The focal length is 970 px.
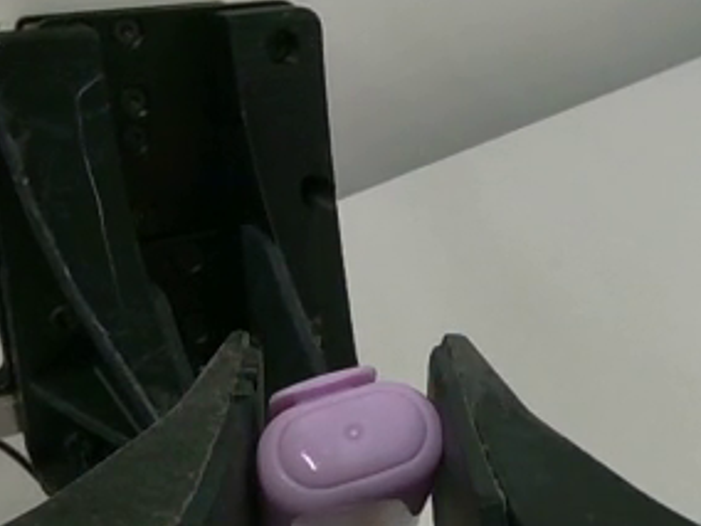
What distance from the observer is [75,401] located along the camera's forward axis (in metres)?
0.206

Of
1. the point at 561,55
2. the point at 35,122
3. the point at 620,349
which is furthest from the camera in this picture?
the point at 561,55

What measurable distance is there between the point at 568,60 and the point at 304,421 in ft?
2.589

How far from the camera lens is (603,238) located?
642 mm

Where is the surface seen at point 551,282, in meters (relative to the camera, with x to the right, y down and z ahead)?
(0.129, 0.012, 0.623)

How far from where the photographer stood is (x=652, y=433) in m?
0.518

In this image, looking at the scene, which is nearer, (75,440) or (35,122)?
(35,122)

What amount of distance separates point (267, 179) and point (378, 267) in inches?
18.79

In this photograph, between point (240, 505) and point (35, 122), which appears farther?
point (35, 122)

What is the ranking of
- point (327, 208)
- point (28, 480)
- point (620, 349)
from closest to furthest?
1. point (327, 208)
2. point (620, 349)
3. point (28, 480)

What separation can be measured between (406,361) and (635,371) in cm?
13.8

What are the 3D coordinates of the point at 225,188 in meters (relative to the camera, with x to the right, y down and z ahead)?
(-0.028, -0.017, 0.221)

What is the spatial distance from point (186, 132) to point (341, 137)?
2.070 feet

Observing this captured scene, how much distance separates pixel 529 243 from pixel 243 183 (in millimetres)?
469

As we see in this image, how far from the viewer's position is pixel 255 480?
4.43 inches

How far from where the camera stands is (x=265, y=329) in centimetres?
21.0

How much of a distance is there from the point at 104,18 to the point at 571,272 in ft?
1.548

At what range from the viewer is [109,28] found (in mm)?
201

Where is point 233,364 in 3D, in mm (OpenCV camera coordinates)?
(-16, 14, 133)

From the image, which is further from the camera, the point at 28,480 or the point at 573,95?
the point at 573,95

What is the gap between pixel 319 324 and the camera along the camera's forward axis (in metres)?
0.198

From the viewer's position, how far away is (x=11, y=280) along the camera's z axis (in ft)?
0.653

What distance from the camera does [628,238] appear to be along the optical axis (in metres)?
0.637
